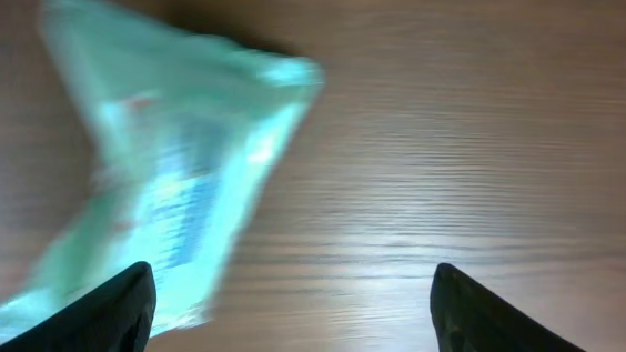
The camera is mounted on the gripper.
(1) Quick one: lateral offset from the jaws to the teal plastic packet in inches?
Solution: 1.3 left
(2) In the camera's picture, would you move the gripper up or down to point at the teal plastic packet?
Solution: up
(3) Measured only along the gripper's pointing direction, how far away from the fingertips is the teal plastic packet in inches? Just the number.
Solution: 2.0
